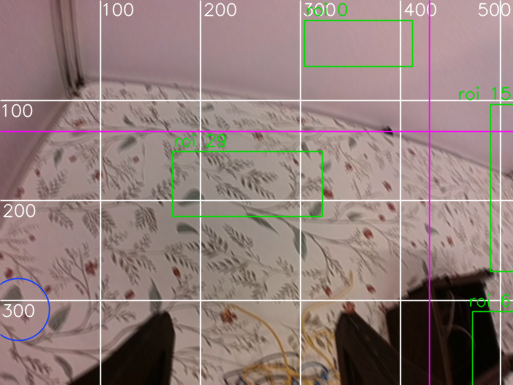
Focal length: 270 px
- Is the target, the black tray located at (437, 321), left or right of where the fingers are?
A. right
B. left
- A
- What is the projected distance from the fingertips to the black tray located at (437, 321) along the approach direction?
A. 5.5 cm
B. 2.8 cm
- A
